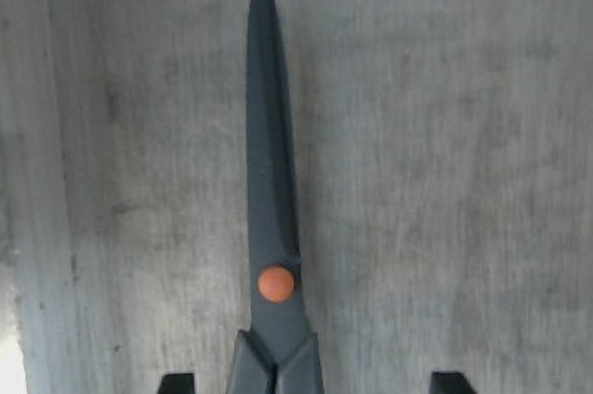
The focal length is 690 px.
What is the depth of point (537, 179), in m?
0.19
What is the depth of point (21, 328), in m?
0.16
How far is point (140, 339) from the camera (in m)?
0.19
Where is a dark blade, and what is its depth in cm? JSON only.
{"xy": [280, 325], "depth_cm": 18.4}
